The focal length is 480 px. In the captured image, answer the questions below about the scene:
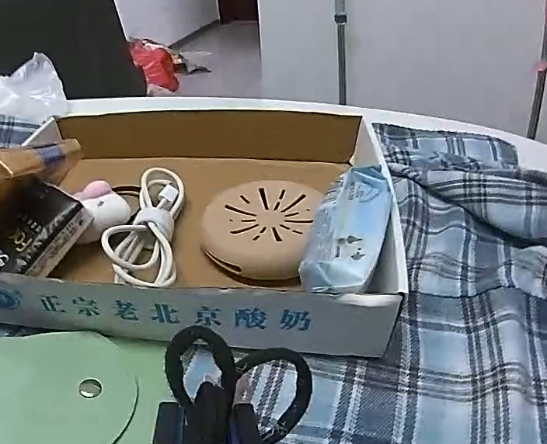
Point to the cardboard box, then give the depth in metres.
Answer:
(167, 310), 0.198 metres

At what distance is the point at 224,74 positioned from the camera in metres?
2.913

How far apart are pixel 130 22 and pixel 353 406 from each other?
10.153 feet

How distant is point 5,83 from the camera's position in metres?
0.418

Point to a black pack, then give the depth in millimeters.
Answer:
(33, 241), 231 millimeters

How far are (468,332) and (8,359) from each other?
0.737 ft

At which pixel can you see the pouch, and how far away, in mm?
(51, 405), 173 mm

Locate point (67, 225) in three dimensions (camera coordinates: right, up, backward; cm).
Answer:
(-11.0, 0.0, -24.0)

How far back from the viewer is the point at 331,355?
213 millimetres

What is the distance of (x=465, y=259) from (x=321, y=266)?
0.397 feet

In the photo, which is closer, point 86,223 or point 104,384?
point 104,384

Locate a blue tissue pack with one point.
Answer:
(346, 234)

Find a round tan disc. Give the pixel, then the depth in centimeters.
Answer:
[262,234], 25.8 centimeters

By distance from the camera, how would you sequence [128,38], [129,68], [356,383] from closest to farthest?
[356,383] → [129,68] → [128,38]

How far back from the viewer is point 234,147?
1.161 feet

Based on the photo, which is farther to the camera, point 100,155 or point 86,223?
point 100,155

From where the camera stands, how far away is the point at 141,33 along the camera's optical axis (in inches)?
116.19

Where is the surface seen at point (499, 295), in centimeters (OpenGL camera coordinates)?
(12.2, -3.4, -23.2)

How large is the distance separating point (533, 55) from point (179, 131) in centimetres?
121.6

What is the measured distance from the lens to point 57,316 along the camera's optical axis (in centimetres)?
21.0

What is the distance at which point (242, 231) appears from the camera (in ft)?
0.861

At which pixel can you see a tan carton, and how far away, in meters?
(8, 181), 0.218 meters

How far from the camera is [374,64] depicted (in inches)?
52.36
